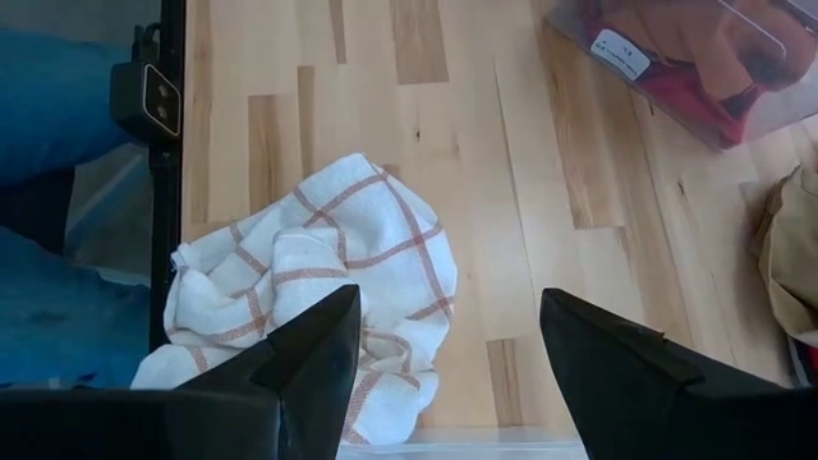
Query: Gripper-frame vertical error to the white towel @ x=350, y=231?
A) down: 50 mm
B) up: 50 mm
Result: A
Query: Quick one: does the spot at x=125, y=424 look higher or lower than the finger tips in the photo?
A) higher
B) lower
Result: B
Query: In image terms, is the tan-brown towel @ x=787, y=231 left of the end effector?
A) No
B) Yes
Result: A
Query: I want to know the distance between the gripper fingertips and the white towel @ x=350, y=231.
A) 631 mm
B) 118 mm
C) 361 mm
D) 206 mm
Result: D
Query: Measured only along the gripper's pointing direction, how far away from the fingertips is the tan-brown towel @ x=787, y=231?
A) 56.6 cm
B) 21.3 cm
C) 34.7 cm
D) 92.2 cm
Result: B
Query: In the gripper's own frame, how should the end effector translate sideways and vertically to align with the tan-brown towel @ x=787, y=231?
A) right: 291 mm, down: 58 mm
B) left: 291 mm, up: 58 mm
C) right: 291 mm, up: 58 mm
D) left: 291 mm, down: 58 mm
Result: A
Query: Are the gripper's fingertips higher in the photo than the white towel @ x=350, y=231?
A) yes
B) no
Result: B
